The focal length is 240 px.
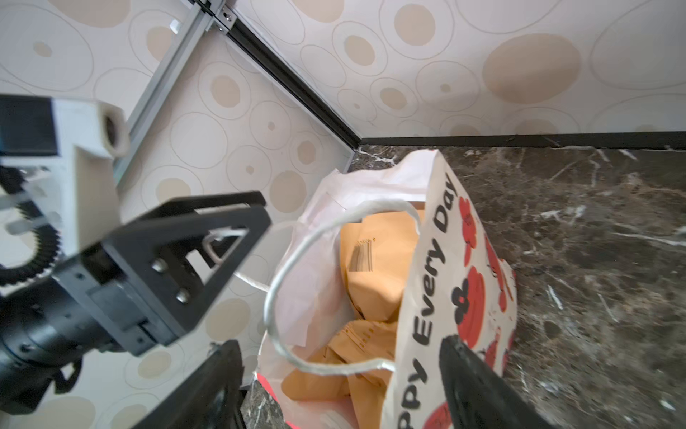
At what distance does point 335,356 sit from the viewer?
0.763 feet

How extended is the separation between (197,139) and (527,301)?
0.613 metres

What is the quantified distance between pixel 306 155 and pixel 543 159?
0.497 meters

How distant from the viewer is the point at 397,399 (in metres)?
0.132

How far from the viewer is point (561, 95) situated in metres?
0.318

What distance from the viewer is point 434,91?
1.367 ft

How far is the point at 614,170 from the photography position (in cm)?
29.2

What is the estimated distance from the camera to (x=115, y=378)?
0.490m

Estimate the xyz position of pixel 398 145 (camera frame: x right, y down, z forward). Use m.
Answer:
(0.135, -0.156, 0.579)

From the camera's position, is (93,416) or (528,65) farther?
(93,416)

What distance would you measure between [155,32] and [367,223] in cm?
49.7

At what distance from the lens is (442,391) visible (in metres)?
0.157

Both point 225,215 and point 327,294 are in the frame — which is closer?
point 225,215

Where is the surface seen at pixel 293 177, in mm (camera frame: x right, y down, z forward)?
(-132, -93, 637)

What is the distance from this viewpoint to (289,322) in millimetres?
248

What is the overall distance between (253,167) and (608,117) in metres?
0.615

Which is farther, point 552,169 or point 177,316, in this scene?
point 552,169

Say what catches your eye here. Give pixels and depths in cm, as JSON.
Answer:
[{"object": "tan kraft pouch", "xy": [375, 286], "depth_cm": 25.3}, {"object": "printed wall", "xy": [321, 89], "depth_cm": 57.3}]
